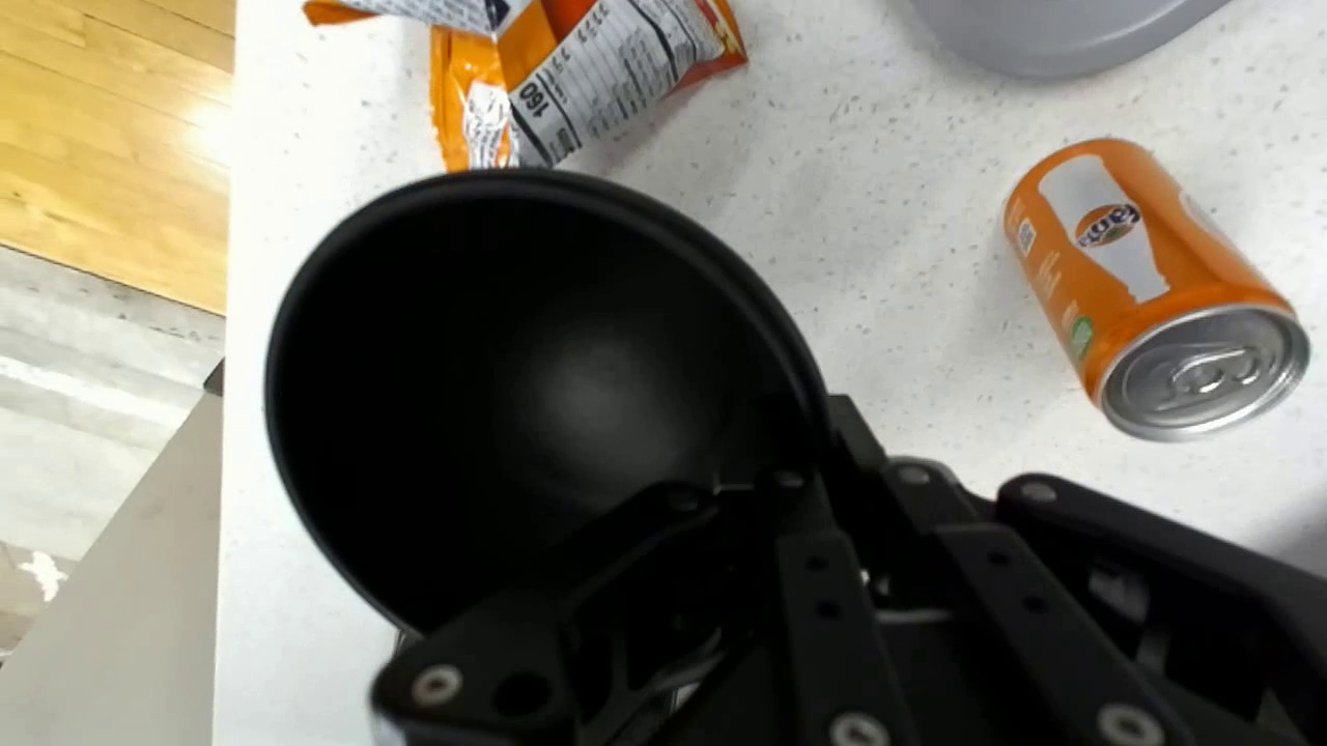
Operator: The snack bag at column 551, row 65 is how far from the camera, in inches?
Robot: about 8.5 inches
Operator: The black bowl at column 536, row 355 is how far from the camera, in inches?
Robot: about 8.0 inches
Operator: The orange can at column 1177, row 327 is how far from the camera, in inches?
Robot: about 8.2 inches
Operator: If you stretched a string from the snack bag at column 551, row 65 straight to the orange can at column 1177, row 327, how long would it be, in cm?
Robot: about 19.0 centimeters
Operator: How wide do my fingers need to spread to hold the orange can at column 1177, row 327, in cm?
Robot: about 5.7 centimeters
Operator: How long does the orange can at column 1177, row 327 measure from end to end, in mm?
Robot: about 110 millimeters
